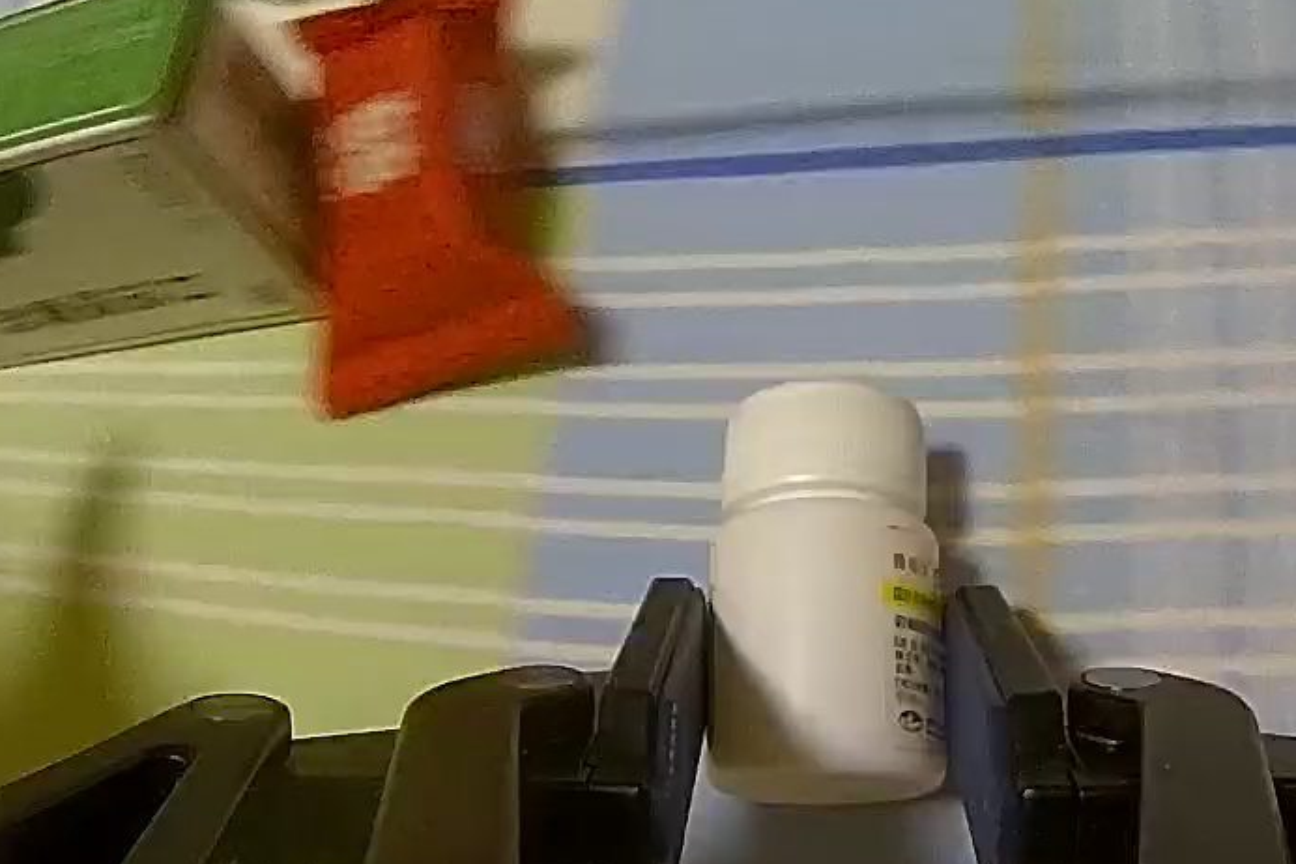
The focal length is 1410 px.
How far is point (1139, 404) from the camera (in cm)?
18.0
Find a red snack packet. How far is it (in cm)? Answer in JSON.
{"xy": [436, 294], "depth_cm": 19.9}
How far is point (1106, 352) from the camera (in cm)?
18.4
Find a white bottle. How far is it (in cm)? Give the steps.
Location: (821, 556)
Edges: (826, 382), (826, 803)
Size in pixels = 803 - 382 = 421 px
Actual size: about 4.3 cm
Distance from the camera = focal length * actual size / size in pixels = 1410 * 4.3 / 421 = 14.4 cm
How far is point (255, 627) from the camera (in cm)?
19.4
